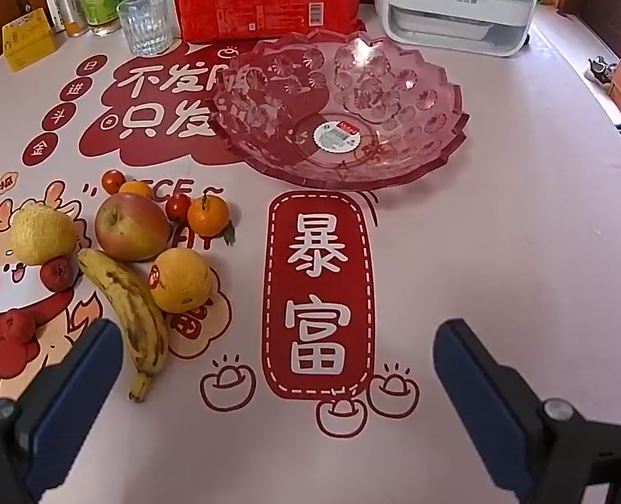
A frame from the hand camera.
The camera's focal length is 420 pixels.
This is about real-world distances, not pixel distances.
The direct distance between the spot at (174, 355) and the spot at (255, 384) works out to 72 mm.
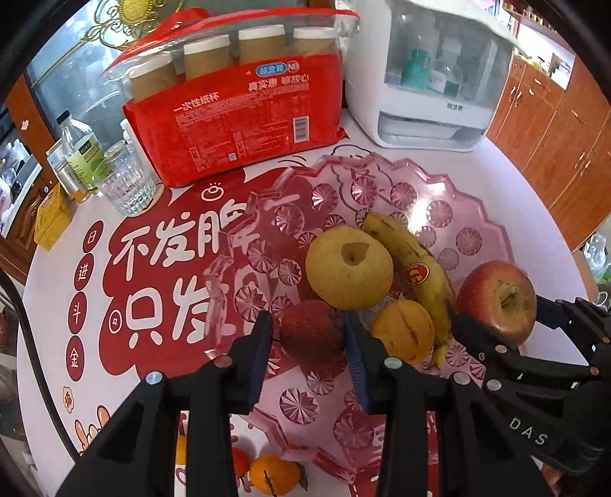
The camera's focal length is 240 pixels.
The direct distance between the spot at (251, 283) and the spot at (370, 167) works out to 160 mm.
